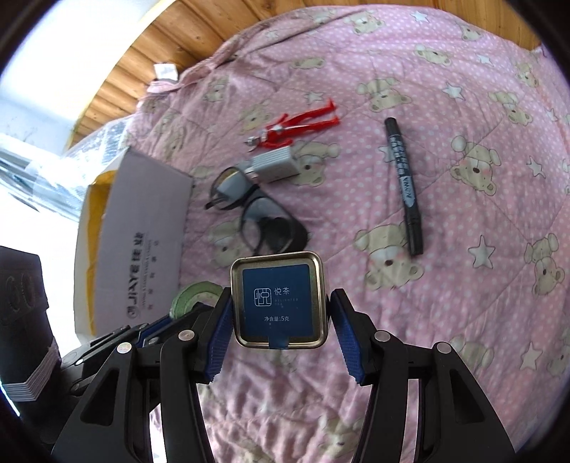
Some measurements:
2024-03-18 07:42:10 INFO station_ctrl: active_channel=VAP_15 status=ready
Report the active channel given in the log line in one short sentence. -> The active channel is VAP_15.
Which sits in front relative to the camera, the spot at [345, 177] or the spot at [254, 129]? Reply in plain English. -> The spot at [345, 177] sits closer.
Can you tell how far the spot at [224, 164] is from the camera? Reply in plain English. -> Roughly 28.4 centimeters.
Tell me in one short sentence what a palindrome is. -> A palindrome is a word or phrase that reads the same forwards and backwards.
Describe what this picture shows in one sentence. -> Black gripper fingers reach over a pink sheet printed with bears and stars, where sunglasses, a black marker, a red-handled tool and a box are lying near a wooden headboard.
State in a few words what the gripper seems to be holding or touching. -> A gold-rimmed square with a blue face
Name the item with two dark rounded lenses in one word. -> Sunglasses
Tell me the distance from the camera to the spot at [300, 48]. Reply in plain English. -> Roughly 25.0 centimeters.
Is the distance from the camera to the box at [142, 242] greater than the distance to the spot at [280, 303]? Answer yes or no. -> yes
